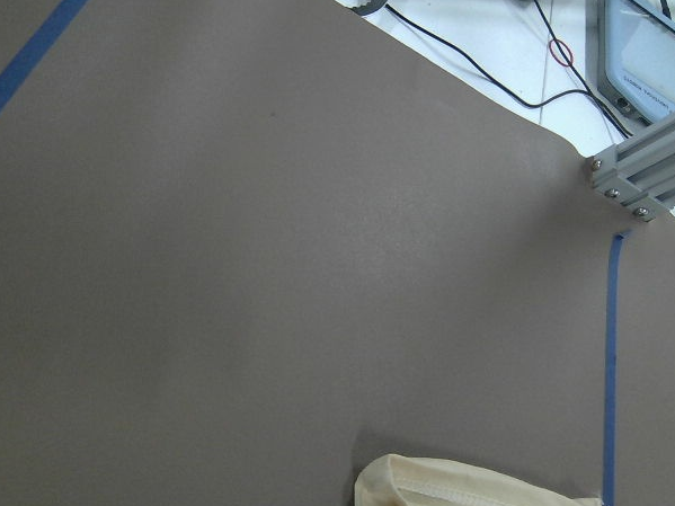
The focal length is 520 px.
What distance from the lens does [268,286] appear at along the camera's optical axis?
10.65 inches

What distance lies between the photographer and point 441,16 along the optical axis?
0.60 metres

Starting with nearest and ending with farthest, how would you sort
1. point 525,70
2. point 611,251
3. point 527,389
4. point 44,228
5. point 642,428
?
1. point 44,228
2. point 527,389
3. point 642,428
4. point 611,251
5. point 525,70

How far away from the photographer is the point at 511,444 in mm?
302

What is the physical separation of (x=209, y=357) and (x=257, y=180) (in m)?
0.10

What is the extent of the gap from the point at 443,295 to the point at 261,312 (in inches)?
4.59

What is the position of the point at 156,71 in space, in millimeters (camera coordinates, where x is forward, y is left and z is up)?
(286, 99, 99)

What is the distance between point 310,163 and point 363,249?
6.0 centimetres

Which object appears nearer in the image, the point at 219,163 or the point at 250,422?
the point at 250,422

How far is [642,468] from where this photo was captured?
34.1 centimetres

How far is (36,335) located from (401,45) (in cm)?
30.4

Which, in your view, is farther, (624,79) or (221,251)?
(624,79)

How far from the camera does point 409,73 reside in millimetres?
377

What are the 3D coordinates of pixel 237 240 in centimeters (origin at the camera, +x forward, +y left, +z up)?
(27.1, 5.2, 0.6)

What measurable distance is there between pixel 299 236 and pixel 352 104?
0.11 metres

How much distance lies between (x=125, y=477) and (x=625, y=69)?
29.23 inches

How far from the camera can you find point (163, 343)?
0.24 m

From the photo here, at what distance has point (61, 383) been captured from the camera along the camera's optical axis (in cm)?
21.4

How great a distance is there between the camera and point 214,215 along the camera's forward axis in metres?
0.27

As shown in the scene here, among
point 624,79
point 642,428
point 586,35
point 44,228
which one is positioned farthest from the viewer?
point 586,35

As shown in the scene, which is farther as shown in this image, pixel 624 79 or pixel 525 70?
pixel 624 79

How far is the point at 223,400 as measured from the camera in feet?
0.79

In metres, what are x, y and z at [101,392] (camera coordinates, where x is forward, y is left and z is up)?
(0.219, 0.099, -0.059)
